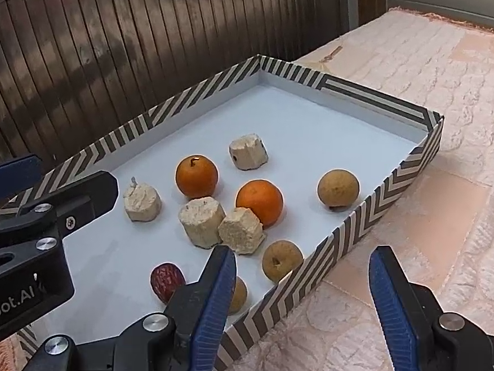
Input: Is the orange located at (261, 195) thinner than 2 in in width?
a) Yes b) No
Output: a
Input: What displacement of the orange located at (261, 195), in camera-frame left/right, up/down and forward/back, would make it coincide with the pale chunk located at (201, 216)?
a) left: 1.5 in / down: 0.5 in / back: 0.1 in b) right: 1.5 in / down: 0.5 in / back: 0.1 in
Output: a
